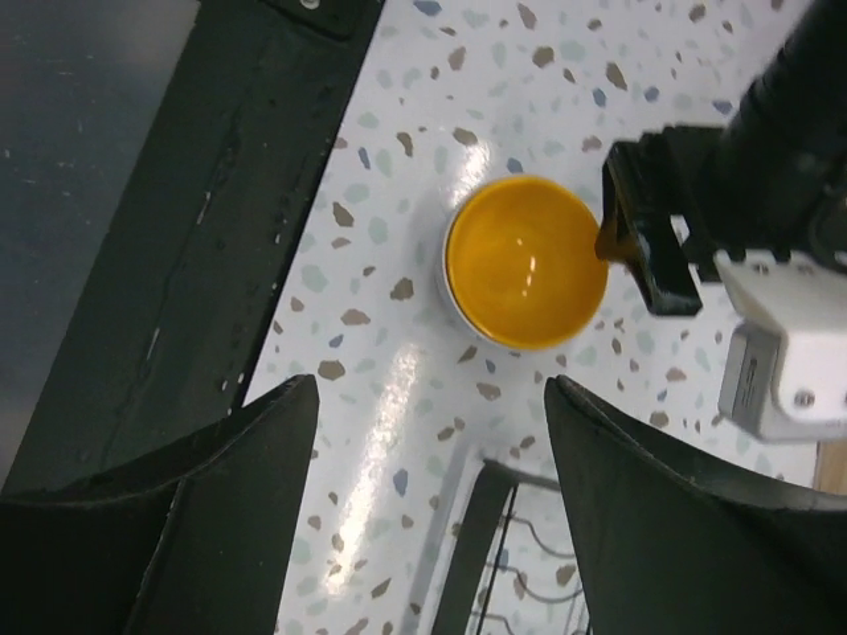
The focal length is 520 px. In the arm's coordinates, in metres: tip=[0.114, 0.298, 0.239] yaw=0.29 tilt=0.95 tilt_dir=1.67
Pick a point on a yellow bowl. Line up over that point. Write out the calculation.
Yellow bowl: pixel (524, 274)
Spot straight below the gripper: (349, 365)
Error right in the picture: about 0.121 m
Error up in the picture: about 0.066 m
Picture right, in the arm's axes = (cos(yaw), sin(yaw)) = (cos(0.29), sin(0.29)) = (0.958, 0.286)
Picture up, in the arm's axes = (-sin(yaw), cos(yaw)) = (-0.286, 0.958)
Move = error right * picture right + error up * picture up = 0.121 * (0.958, 0.286) + 0.066 * (-0.286, 0.958) = (0.097, 0.098) m
Goal = tip + move = (0.114, 0.298) + (0.097, 0.098) = (0.211, 0.396) m
Length of the move = sqrt(0.097^2 + 0.098^2) = 0.138 m
Lined up before the move (within 0.02 m)? 0.138 >= 0.02, so no
